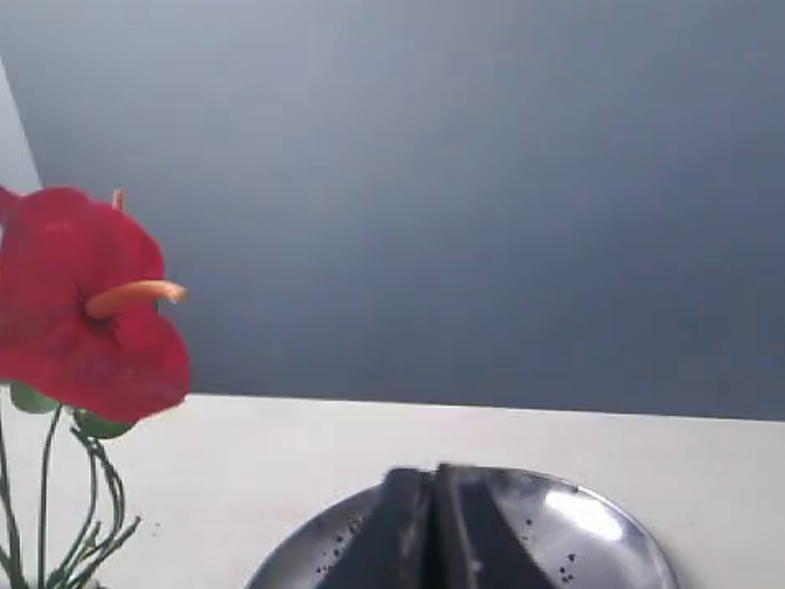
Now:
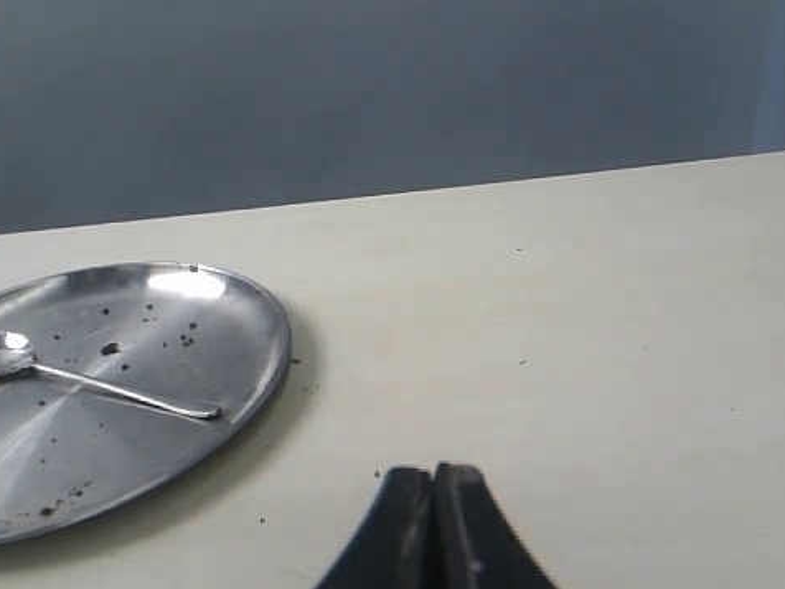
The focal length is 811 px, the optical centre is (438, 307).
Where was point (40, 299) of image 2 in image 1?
hidden
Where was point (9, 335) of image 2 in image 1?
hidden
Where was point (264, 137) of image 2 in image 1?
[630, 315]
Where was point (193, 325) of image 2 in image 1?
[572, 558]
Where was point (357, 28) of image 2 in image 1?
[745, 220]
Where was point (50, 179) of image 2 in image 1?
[430, 332]
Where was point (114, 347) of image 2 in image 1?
hidden
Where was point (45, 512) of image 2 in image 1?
out of view
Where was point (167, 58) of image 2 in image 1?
[551, 237]
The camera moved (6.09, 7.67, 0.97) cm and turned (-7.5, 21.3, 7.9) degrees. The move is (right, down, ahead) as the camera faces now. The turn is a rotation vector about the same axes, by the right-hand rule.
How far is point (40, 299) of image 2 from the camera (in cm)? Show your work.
In image 1: hidden, so can't triangulate
Depth by eye ≈ 54.9 cm
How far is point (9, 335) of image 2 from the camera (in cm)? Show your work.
In image 1: hidden, so can't triangulate
Depth by eye ≈ 51.0 cm
